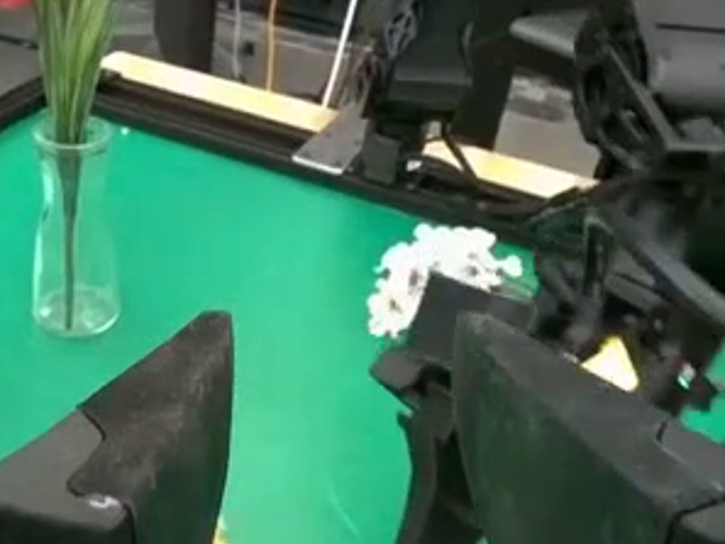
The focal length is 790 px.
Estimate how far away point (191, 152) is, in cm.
77.9
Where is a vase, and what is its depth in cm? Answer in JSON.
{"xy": [76, 296], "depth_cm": 52.6}
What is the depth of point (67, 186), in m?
0.49
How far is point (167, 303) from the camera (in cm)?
57.7
